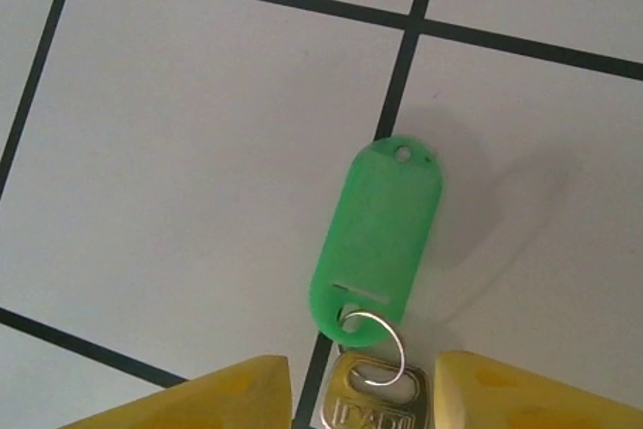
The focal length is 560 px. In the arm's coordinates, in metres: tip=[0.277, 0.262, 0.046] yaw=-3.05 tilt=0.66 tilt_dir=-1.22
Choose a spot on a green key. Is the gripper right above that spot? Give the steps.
Green key: pixel (376, 237)
Going straight down, the gripper lands at: (390, 354)
Offset right in the image ≈ -0.002 m
Offset up in the image ≈ 0.026 m
Image right, in the arm's axes = (cos(yaw), sin(yaw)) = (cos(-3.05), sin(-3.05)) = (-0.996, -0.091)
Image up, in the arm's axes = (-sin(yaw), cos(yaw)) = (0.091, -0.996)
Move = offset right · image right + offset up · image up = -0.002 · (-0.996, -0.091) + 0.026 · (0.091, -0.996) = (0.004, -0.026) m
Target = tip + move = (0.277, 0.262) + (0.004, -0.026) = (0.281, 0.236) m
Length of the move = √(0.004² + (-0.026)²) = 0.026 m
Lined up (within 0.02 m)? 0.026 ≥ 0.02, so no
